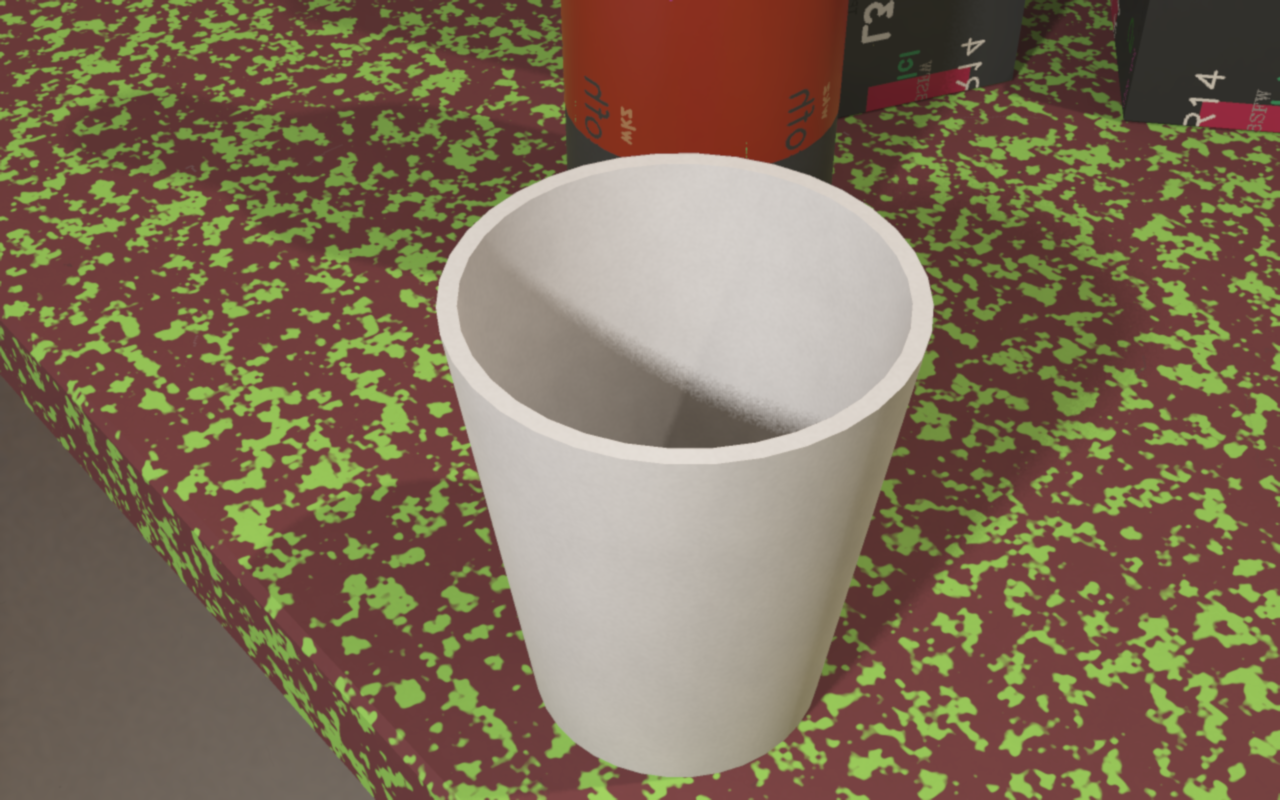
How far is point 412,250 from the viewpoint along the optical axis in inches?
15.75

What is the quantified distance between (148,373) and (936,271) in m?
0.177

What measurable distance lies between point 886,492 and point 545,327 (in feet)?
0.299

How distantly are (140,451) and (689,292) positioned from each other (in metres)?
0.128

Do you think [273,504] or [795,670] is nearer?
[795,670]

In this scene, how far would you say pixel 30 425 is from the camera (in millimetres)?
1539

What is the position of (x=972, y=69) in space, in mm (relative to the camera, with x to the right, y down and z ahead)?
(86, -86, 447)

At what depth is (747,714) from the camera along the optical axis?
279 mm

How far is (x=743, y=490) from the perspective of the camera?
232 millimetres

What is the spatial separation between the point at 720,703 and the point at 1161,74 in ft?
0.769

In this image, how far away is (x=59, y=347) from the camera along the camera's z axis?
1.228 ft

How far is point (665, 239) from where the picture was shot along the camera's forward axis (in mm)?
286

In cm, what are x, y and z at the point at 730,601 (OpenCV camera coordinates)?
(1.3, 3.0, 25.2)

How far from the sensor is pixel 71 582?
1.399 meters

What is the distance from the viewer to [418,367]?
369mm

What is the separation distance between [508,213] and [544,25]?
22.2cm

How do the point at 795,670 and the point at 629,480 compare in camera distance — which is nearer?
the point at 629,480

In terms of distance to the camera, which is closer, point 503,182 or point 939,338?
point 939,338

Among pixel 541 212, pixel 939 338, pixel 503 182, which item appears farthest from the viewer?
pixel 503 182

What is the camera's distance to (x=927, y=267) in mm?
395

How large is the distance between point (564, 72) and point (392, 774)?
15.2 cm

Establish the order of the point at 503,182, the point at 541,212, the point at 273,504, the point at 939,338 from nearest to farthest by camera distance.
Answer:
the point at 541,212
the point at 273,504
the point at 939,338
the point at 503,182

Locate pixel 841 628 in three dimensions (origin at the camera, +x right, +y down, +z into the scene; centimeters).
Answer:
(3.7, 4.2, 31.5)
